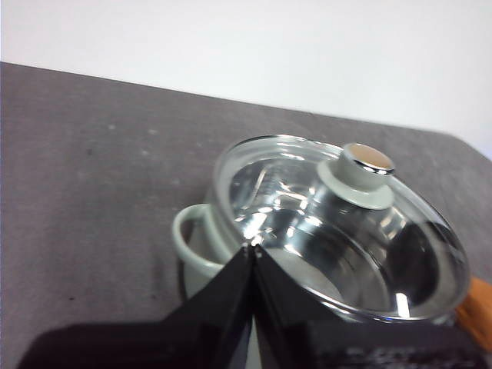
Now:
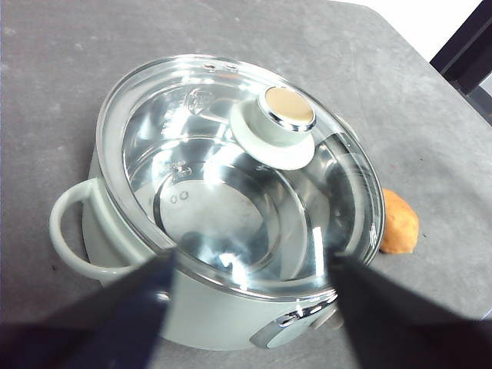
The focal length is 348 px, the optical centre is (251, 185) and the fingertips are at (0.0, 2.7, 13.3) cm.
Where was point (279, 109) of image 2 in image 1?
[361, 157]
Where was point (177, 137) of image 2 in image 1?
[270, 204]
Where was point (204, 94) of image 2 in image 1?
[295, 168]
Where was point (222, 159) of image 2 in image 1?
[304, 229]
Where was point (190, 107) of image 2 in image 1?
[283, 178]
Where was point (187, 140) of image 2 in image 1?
[278, 208]
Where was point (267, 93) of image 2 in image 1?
[351, 147]
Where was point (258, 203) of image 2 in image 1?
[333, 275]
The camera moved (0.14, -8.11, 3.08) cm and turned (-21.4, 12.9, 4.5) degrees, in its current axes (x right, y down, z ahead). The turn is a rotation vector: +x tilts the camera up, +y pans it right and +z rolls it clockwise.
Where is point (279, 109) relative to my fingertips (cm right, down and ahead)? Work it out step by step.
In image 1: (361, 157)
Lens distortion: small
Without the rotation = (361, 157) rotated by (21.4, -12.9, -4.5) degrees = (278, 13)
Parallax in y = 13 - 109 = -96 px
Pixels from centre = 13 - 185 = -172 px
Depth = (focal length * move down - pixels from centre * move ahead) / parallax = (348 * (-8.11) - (-172) * 3.08) / (-96) = (-2822.28 - (-529.76)) / (-96) = -2292.52 / (-96) = 23.9 cm
Right of the camera = (x - centre x) * depth / focal length = (279 - 251) * 23.9 / 348 = 1.9 cm
Down from the camera = (y - centre y) * depth / focal length = (109 - 185) * 23.9 / 348 = -5.2 cm
Offset = (right, down, depth) - fingertips = (1.9, -5.2, 23.9) - (0.0, 2.7, 13.3) = (1.9, -7.9, 10.6) cm
Would the fingertips close on that exact spot? no
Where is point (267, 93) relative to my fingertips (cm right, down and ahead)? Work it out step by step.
In image 1: (351, 147)
Lens distortion: small
Without the rotation = (351, 147) rotated by (21.4, -12.9, -4.5) degrees = (267, 1)
Parallax in y = 1 - 93 = -92 px
Pixels from centre = 1 - 185 = -184 px
Depth = (focal length * move down - pixels from centre * move ahead) / parallax = (348 * (-8.11) - (-184) * 3.08) / (-92) = (-2822.28 - (-566.72)) / (-92) = -2255.56 / (-92) = 24.5 cm
Right of the camera = (x - centre x) * depth / focal length = (267 - 251) * 24.5 / 348 = 1.1 cm
Down from the camera = (y - centre y) * depth / focal length = (93 - 185) * 24.5 / 348 = -6.5 cm
Offset = (right, down, depth) - fingertips = (1.1, -6.5, 24.5) - (0.0, 2.7, 13.3) = (1.1, -9.2, 11.2) cm
Would the fingertips close on that exact spot? no
